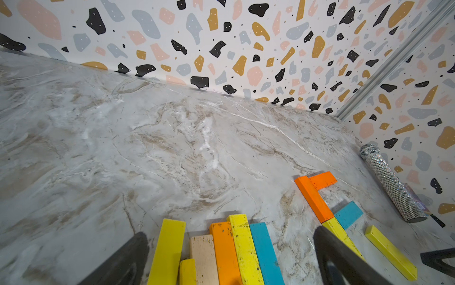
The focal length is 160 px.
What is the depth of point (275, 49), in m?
0.467
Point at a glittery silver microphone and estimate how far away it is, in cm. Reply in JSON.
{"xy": [410, 210], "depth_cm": 39.4}
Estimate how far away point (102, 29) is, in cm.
34.4
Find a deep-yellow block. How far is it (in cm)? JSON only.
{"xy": [163, 275], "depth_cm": 17.2}
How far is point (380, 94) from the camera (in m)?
0.627
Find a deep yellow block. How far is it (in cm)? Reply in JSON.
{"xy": [332, 225], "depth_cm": 29.7}
